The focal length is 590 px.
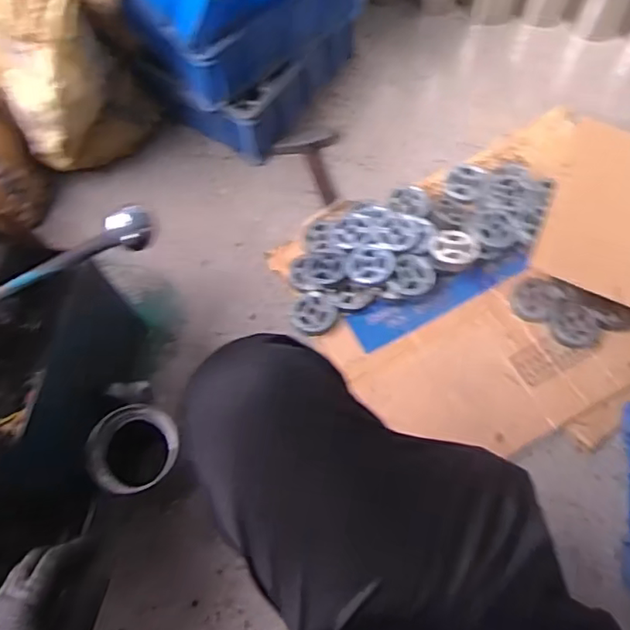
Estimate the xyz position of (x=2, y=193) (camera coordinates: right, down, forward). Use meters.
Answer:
(-0.576, -0.225, 1.085)

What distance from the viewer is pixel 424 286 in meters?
1.022

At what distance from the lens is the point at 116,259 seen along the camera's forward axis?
1099 mm

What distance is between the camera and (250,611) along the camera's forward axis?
87.9 cm

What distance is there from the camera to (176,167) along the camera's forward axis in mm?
1219

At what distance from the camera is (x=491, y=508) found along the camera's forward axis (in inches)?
20.39

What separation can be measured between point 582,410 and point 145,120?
1004 mm

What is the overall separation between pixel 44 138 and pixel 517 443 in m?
0.968

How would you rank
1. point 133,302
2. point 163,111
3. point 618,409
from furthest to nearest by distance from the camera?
point 163,111, point 133,302, point 618,409

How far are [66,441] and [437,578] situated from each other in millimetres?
636

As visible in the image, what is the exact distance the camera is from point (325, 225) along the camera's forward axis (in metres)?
1.117

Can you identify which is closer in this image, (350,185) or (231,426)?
(231,426)

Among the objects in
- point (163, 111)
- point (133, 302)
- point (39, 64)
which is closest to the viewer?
point (39, 64)

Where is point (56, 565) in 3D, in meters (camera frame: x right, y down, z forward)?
(-0.213, 0.206, 0.483)

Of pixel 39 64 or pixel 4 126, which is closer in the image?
pixel 39 64

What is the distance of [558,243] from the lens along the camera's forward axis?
1.073 meters

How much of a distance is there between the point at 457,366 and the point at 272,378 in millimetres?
582

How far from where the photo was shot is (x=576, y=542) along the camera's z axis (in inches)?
35.02

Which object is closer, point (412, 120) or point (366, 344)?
point (366, 344)

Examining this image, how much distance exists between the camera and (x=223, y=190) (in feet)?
3.904

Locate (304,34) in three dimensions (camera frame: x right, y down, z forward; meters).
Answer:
(-0.020, -0.526, 1.103)

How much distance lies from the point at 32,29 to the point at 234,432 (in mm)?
646

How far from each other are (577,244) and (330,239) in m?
0.454
